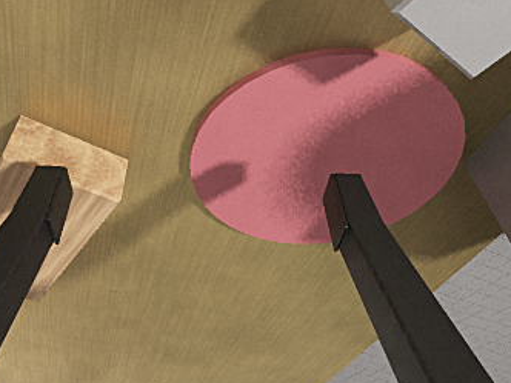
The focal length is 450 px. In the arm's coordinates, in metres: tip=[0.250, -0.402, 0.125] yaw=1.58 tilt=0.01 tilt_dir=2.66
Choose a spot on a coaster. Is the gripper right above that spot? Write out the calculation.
Coaster: pixel (320, 133)
Spot straight below the gripper: (199, 117)
Offset right in the picture ~ 0.041 m
Offset up in the picture ~ -0.003 m
Picture right, in the arm's axes = (cos(yaw), sin(yaw)) = (cos(1.58), sin(1.58)) = (-0.009, 1.000)
Picture up, in the arm's axes = (-sin(yaw), cos(yaw)) = (-1.000, -0.009)
Move = offset right * picture right + offset up * picture up = 0.041 * (-0.009, 1.000) + (-0.003) * (-1.000, -0.009) = (0.003, 0.041) m
Target = tip + move = (0.250, -0.402) + (0.003, 0.041) = (0.253, -0.361) m
Distance to move = sqrt(0.003**2 + 0.041**2) = 0.041 m
Lined up (within 0.02 m)? 0.041 >= 0.02, so no
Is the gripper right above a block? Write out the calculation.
Block: pixel (10, 177)
Spot straight below the gripper: (199, 117)
Offset right in the picture ~ -0.061 m
Offset up in the picture ~ -0.010 m
Picture right, in the arm's axes = (cos(yaw), sin(yaw)) = (cos(1.58), sin(1.58)) = (-0.009, 1.000)
Picture up, in the arm's axes = (-sin(yaw), cos(yaw)) = (-1.000, -0.009)
Move = offset right * picture right + offset up * picture up = -0.061 * (-0.009, 1.000) + (-0.010) * (-1.000, -0.009) = (0.011, -0.061) m
Target = tip + move = (0.250, -0.402) + (0.011, -0.061) = (0.261, -0.463) m
Distance to move = sqrt(0.011**2 + (-0.061)**2) = 0.062 m
Lined up (within 0.02 m)? 0.062 >= 0.02, so no
